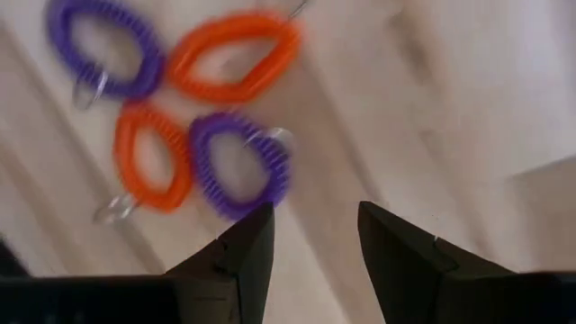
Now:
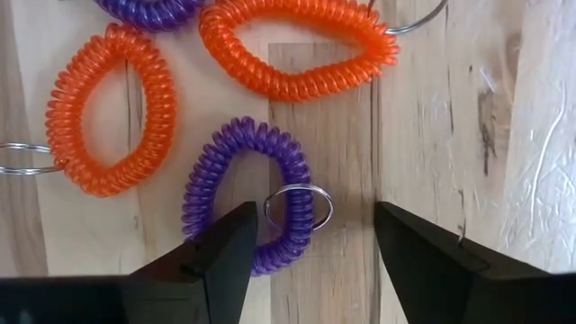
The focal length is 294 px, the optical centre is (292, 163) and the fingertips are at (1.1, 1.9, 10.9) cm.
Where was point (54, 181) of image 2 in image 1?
[141, 213]
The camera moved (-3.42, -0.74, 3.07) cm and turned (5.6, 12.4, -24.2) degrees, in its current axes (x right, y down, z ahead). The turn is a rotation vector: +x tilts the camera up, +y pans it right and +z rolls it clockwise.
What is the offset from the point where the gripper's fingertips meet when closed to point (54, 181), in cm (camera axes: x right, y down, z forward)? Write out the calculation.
Same point in image 1: (141, 213)
Lens distortion: small
With the camera's turn undone = (141, 213) rotated by (-5.6, -12.4, 24.2) degrees = (32, 159)
Disparity in x = 32 − 54 = -22 px
Pixels from centre = 32 − 292 = -260 px
Depth = (focal length × move right − pixels from centre × move ahead) / disparity = (294 × (-3.42) − (-260) × 3.07) / (-22) = (-1005.48 − (-798.2)) / (-22) = -207.28 / (-22) = 9.4 cm
Right of the camera = (x − centre x) × depth / focal length = (54 − 292) × 9.4 / 294 = -7.6 cm
Down from the camera = (y − centre y) × depth / focal length = (181 − 163) × 9.4 / 294 = 0.6 cm
From the fingertips = (right, down, depth) − fingertips = (-7.6, 0.6, 9.4) − (1.1, 1.9, 10.9) = (-8.7, -1.3, -1.5) cm
If I closed now, would that point be between the fingertips? no
